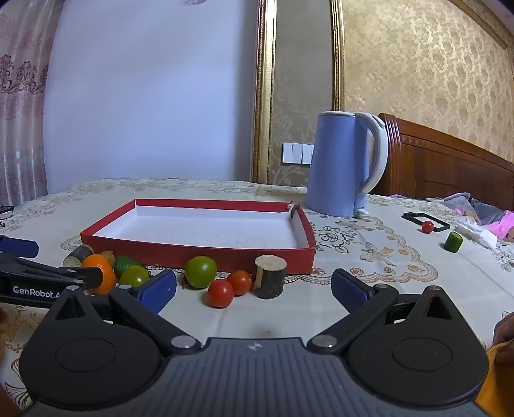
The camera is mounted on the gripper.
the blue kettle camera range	49.5 centimeters
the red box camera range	37.9 centimeters
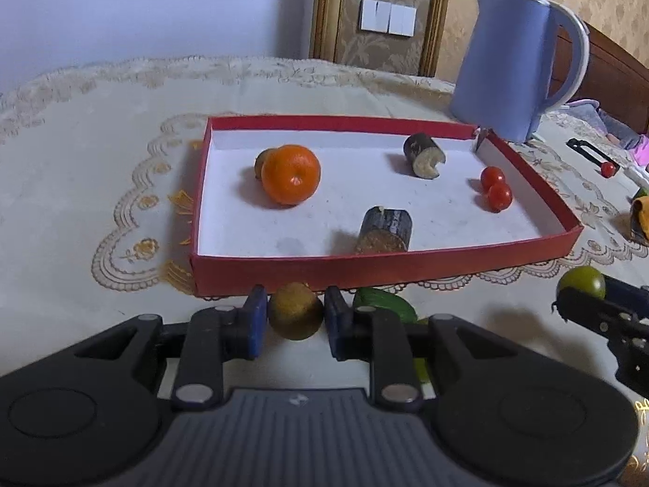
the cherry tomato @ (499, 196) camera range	29.3 centimeters
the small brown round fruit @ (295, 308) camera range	13.3 centimeters
